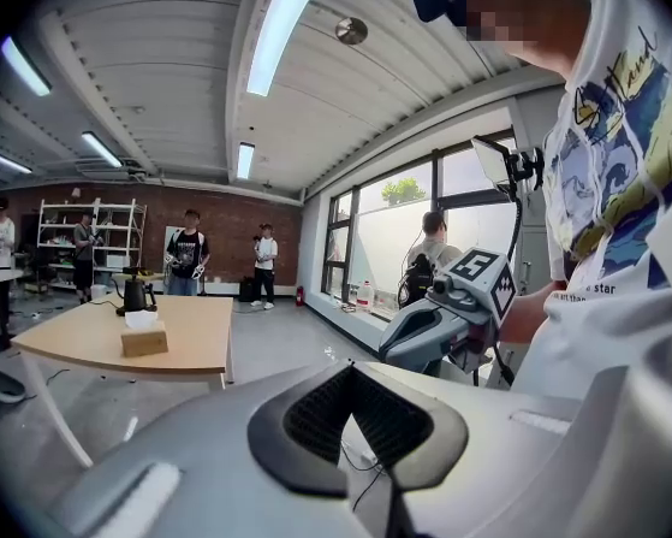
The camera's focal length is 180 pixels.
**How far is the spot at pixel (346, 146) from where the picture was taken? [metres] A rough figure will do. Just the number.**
2.51

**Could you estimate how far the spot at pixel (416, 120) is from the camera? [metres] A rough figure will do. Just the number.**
1.58

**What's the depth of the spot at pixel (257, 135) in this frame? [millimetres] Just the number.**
2293

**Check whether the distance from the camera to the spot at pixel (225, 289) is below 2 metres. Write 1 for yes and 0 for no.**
0

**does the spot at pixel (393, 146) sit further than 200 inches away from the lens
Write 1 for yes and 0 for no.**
0

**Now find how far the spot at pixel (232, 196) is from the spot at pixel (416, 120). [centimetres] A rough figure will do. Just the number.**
411

